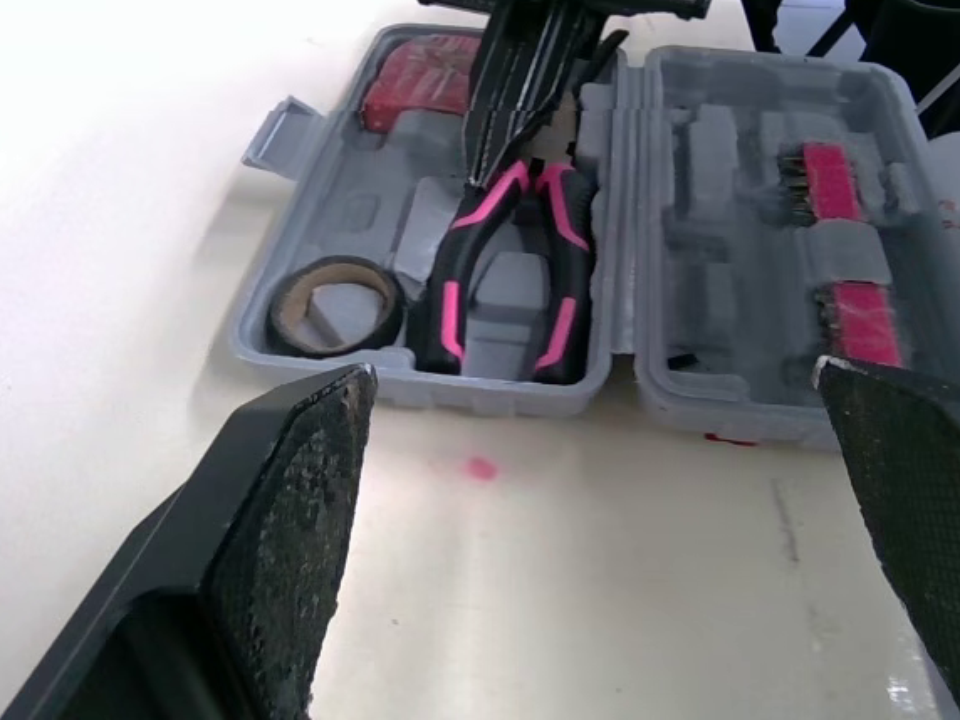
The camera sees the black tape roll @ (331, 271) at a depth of 21 cm.
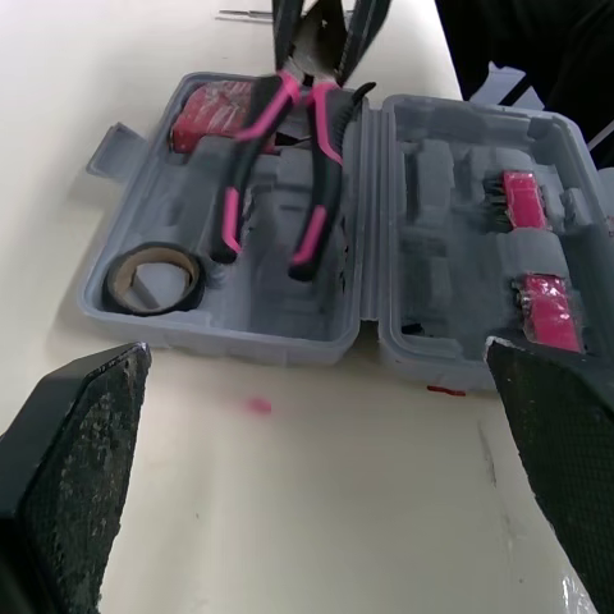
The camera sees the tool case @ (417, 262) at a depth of 23 cm.
